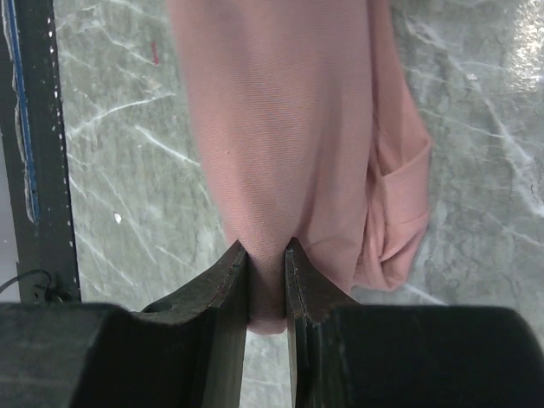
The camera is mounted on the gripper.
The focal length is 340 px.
Find the distance between the surface at (444, 20) and the camera. In this image, the depth of the surface at (444, 20) is roughly 143 millimetres.
Could you figure out which of the surface at (89, 296) and the surface at (245, 70) is farther away? Between the surface at (245, 70) and the surface at (89, 296), the one that lies farther from the camera is the surface at (89, 296).
The surface at (170, 138) or the surface at (112, 253), which one's closer? From the camera's viewpoint, the closer of the surface at (112, 253) and the surface at (170, 138) is the surface at (170, 138).
Compare the depth of the surface at (208, 341) and the surface at (164, 18); which is closer to the camera? Comparing how far the surface at (208, 341) and the surface at (164, 18) are from the camera, the nearer is the surface at (208, 341).
Between the surface at (170, 138) and the surface at (208, 341), what's the distance? Measured point to point, the surface at (170, 138) and the surface at (208, 341) are 203 millimetres apart.
What is the direct line distance between the surface at (245, 70) and the surface at (89, 296)? The distance separating the surface at (245, 70) and the surface at (89, 296) is roughly 309 millimetres.
Give the 3D distance separating the surface at (164, 18) and the surface at (112, 253). The straight-line distance between the surface at (164, 18) and the surface at (112, 253) is 198 millimetres.
